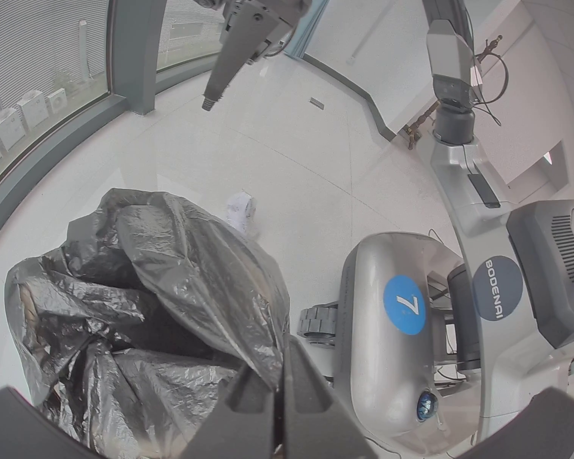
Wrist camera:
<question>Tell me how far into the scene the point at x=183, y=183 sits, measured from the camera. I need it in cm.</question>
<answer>47.4 cm or so.</answer>
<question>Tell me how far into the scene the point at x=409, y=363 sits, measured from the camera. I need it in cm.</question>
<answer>22.6 cm or so.</answer>
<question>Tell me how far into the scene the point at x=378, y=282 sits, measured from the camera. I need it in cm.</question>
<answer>29.5 cm or so.</answer>
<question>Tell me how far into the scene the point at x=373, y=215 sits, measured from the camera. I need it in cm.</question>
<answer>82.9 cm or so.</answer>
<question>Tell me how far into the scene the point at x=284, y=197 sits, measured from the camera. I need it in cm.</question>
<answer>61.7 cm or so.</answer>
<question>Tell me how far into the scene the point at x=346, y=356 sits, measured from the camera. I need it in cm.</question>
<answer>24.9 cm or so.</answer>
